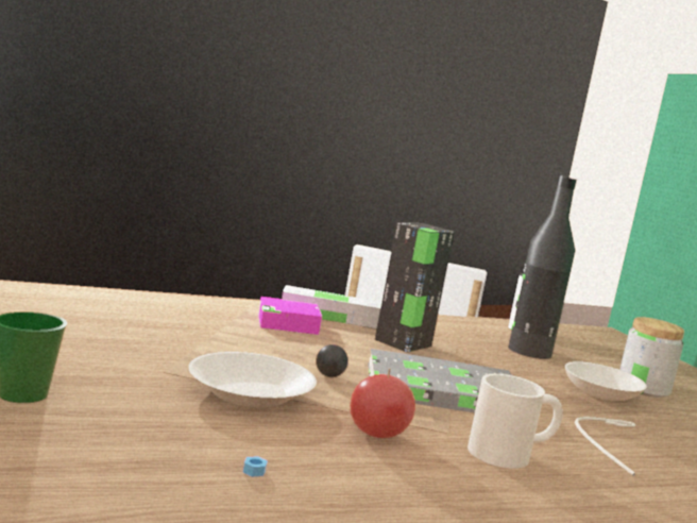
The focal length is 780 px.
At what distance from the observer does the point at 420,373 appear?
101.6 cm

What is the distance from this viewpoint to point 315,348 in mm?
1123

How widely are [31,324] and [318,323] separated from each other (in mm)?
463

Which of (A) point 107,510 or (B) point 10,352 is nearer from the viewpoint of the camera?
(A) point 107,510

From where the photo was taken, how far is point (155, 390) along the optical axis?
0.873 meters

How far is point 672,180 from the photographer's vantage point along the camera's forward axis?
1.500m

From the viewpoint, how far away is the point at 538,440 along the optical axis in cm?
85.8

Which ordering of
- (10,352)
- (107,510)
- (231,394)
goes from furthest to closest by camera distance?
(231,394) → (10,352) → (107,510)

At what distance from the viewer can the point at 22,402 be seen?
785 millimetres

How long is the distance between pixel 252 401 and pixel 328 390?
13.4 centimetres

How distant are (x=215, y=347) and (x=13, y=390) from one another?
12.27 inches

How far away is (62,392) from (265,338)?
0.351m

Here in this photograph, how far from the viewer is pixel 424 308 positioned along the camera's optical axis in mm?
1185

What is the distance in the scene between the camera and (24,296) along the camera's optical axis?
1.141 m

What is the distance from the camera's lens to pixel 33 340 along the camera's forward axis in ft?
2.515

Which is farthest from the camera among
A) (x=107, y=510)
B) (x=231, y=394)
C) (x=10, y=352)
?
(x=231, y=394)

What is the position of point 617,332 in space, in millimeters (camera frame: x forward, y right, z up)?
(1588, 560, -147)

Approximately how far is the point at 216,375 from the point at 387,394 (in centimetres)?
22.4

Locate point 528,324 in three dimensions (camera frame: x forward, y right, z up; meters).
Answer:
(1.269, 0.297, -0.105)

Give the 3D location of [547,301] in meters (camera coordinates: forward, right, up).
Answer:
(1.255, 0.326, -0.065)

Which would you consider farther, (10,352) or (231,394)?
(231,394)

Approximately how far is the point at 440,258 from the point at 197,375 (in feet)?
1.492
